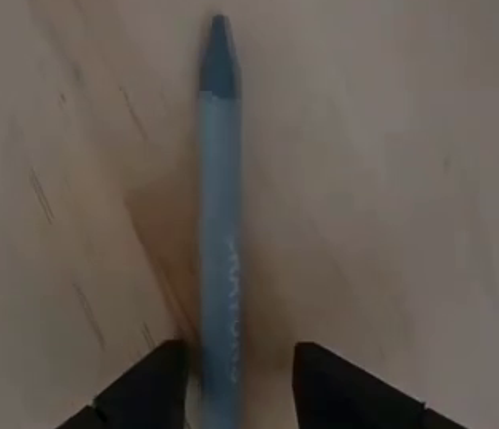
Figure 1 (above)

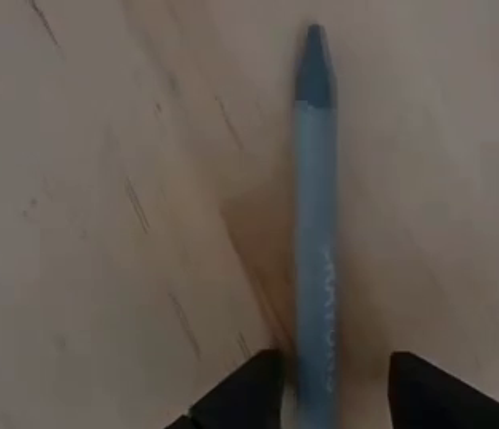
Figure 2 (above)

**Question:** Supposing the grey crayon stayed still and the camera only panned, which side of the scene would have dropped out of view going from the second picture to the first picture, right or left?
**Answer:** Left.

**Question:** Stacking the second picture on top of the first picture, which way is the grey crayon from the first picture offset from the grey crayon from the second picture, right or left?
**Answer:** Left.

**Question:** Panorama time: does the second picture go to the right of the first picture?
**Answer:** No.

